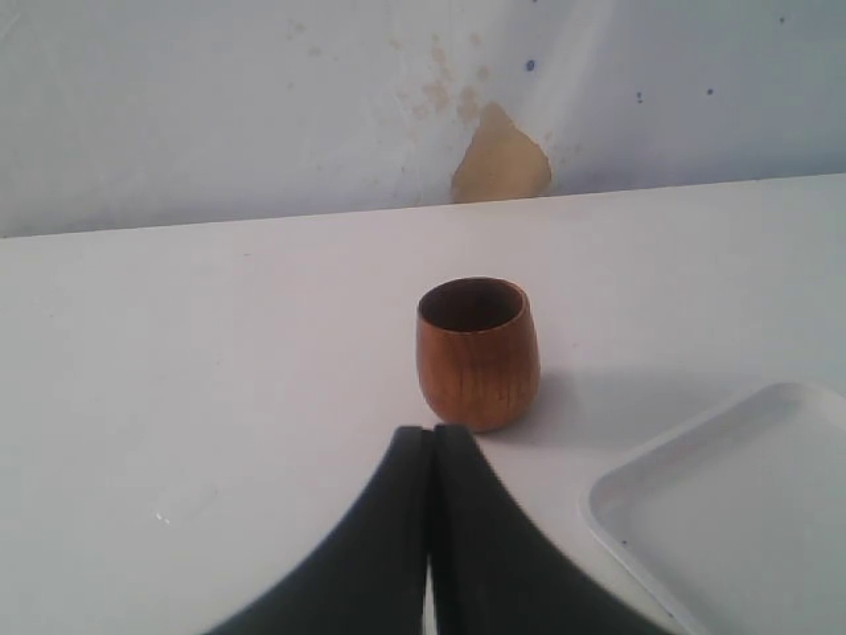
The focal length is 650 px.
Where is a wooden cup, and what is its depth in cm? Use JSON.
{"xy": [477, 340], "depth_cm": 35.7}
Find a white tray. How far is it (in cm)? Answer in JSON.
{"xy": [723, 515], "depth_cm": 32.3}
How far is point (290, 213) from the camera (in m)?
0.77
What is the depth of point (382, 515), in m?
0.08
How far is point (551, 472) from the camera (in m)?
0.36
